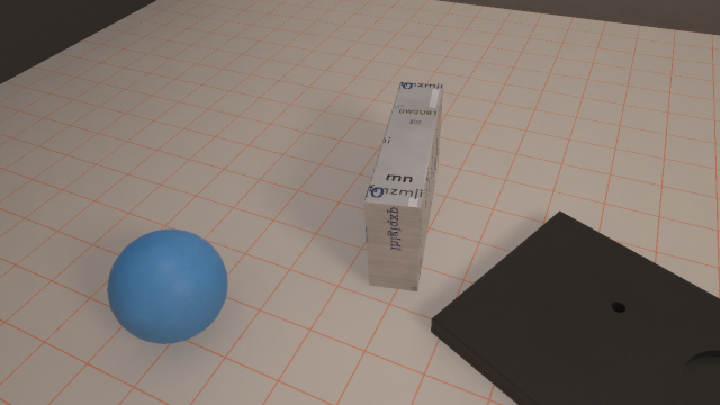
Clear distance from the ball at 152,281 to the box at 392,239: 73 millimetres
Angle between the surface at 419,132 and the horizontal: 0°
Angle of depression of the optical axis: 42°
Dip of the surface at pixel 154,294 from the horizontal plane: 49°
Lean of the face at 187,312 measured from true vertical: 13°
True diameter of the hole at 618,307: 7 millimetres
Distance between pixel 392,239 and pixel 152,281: 114 millimetres
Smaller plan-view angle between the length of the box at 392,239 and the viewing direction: 15°
